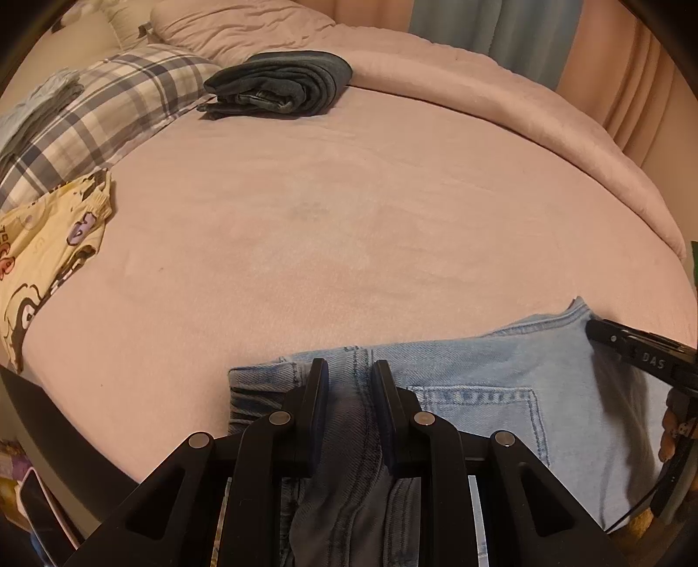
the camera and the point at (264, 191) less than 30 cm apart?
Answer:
Yes.
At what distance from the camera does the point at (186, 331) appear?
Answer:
Depth: 14.7 cm.
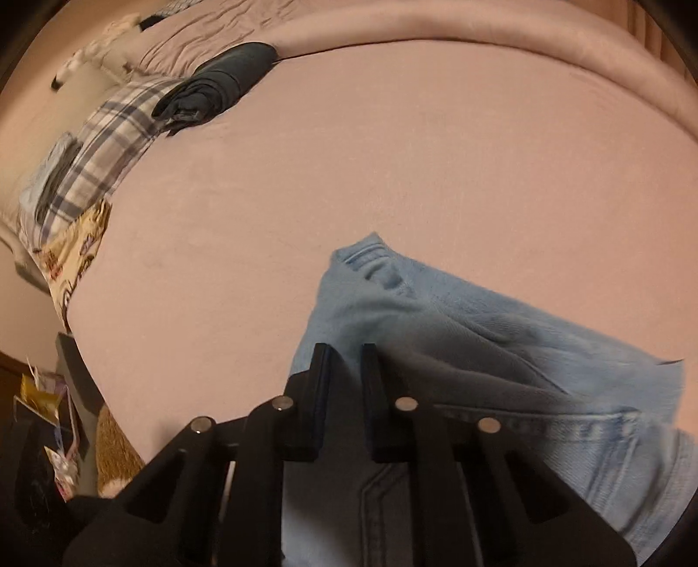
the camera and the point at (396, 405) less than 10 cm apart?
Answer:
Yes.
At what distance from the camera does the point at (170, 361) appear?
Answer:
Depth: 15.4 cm.
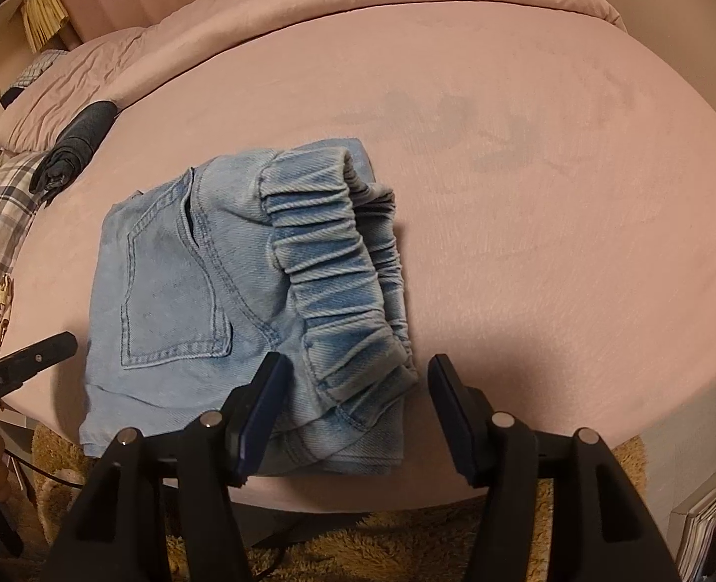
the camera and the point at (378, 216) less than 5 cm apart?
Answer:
No.
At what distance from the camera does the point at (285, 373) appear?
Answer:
Depth: 10.4 cm.
